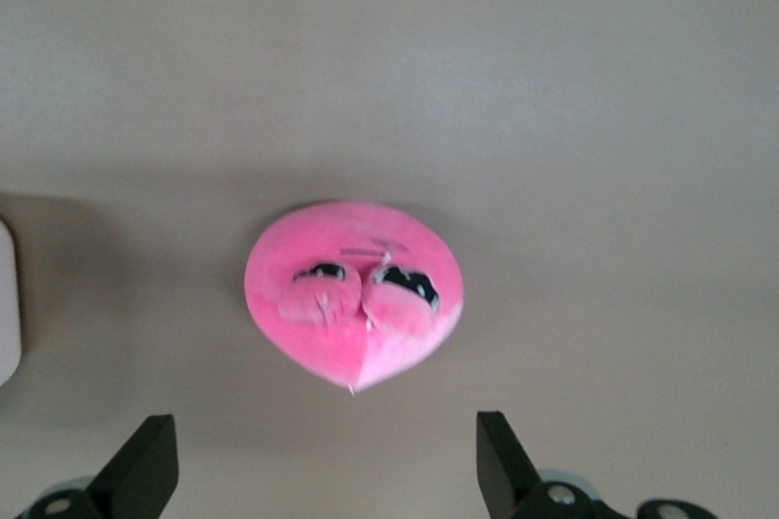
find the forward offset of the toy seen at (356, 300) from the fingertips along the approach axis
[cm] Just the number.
17.1
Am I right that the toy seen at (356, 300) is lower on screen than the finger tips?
no
